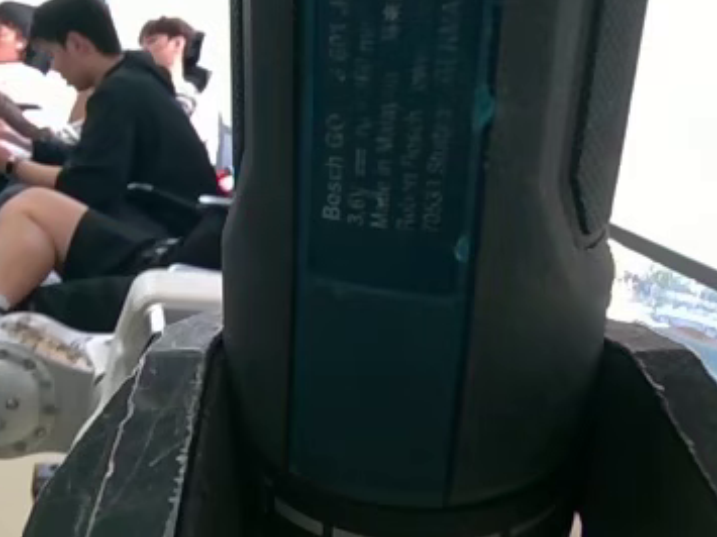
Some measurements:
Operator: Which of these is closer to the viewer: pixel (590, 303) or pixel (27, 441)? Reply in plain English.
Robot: Pixel (590, 303) is nearer.
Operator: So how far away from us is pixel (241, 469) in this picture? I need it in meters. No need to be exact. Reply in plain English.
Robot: 0.08 m, roughly.
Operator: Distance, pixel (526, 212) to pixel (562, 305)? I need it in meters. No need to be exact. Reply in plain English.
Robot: It comes to 0.01 m.
